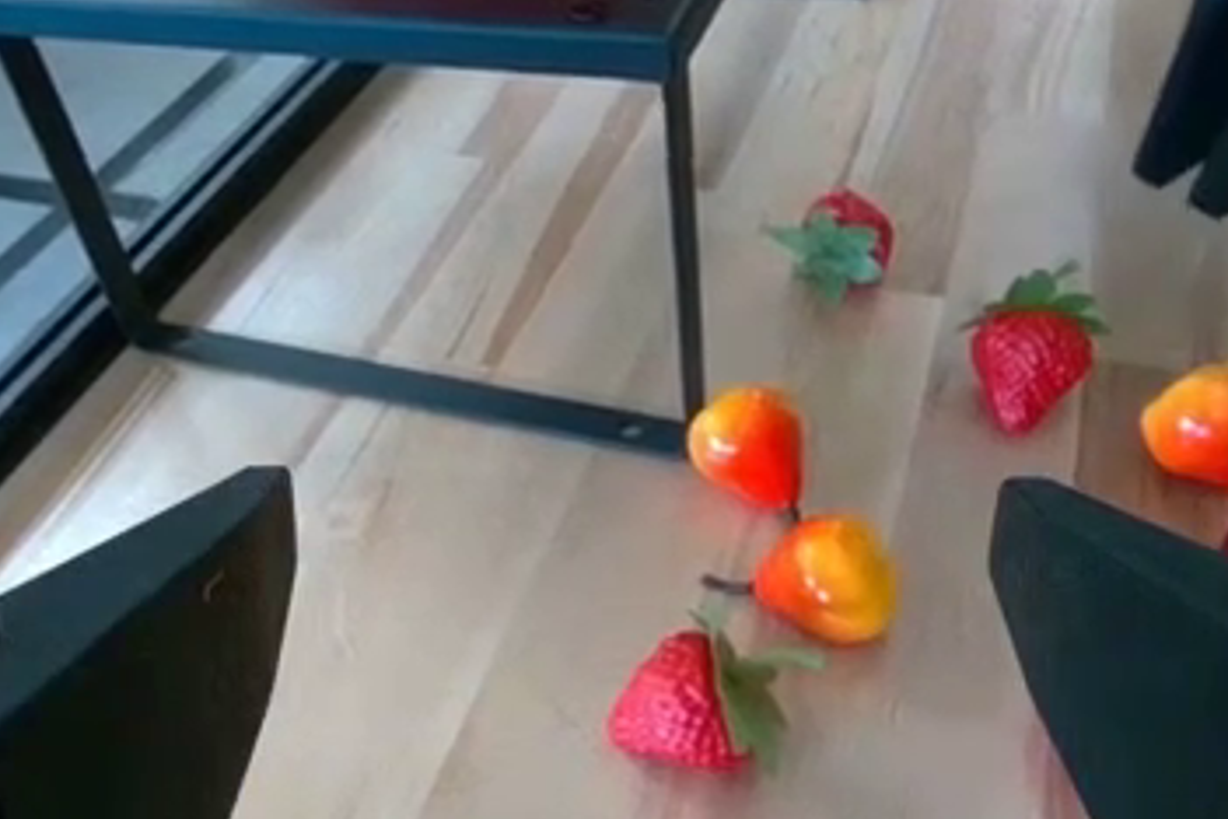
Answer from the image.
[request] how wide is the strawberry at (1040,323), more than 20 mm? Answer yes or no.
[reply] yes
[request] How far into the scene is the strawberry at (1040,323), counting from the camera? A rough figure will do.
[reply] about 324 mm
